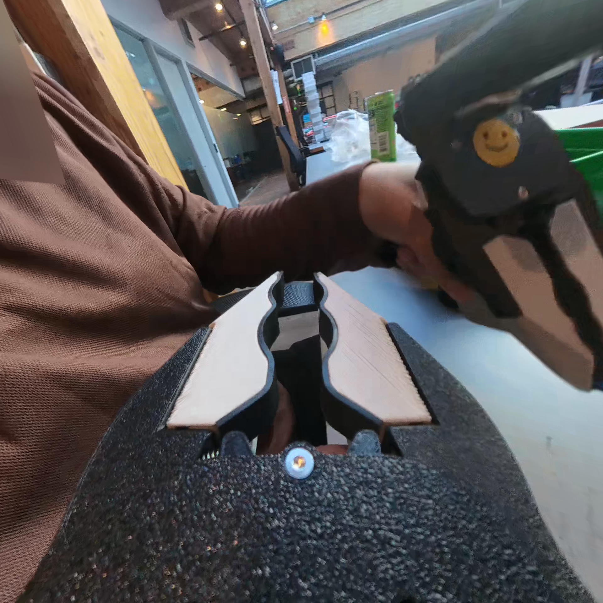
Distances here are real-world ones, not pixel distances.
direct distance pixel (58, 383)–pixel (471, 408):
19.6 cm
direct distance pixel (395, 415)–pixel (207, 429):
4.7 cm
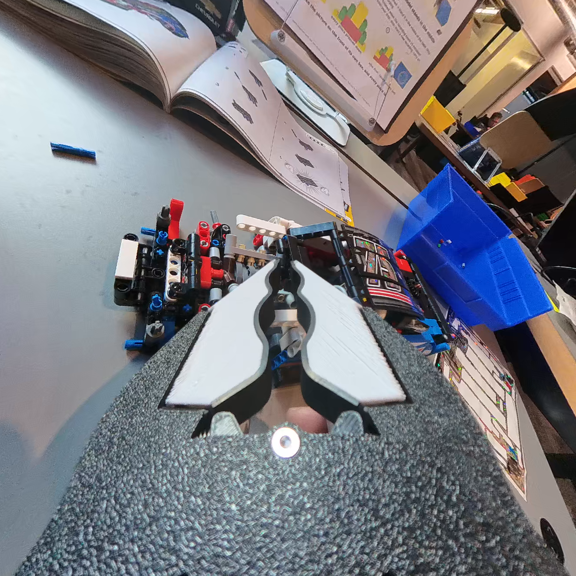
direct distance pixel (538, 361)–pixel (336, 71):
58.5 cm
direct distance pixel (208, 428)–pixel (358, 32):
56.1 cm
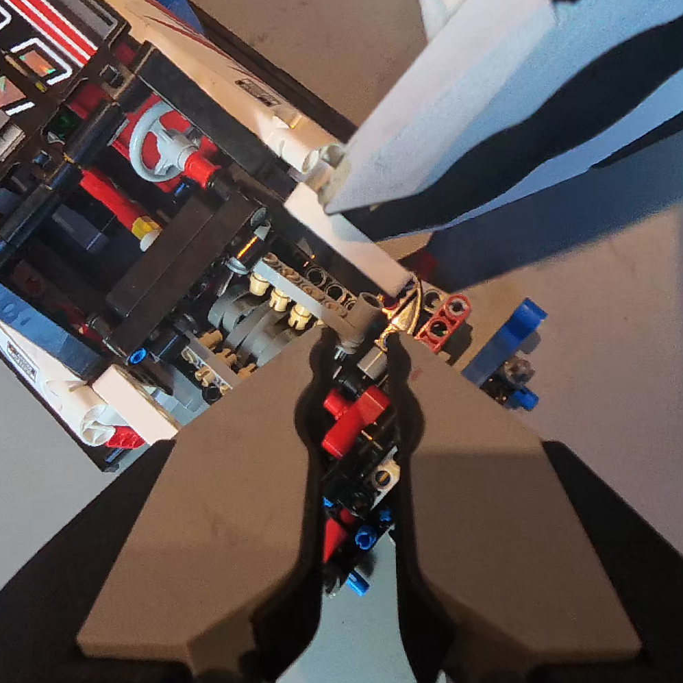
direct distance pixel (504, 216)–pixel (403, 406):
10.6 cm
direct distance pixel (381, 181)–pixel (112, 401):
8.9 cm
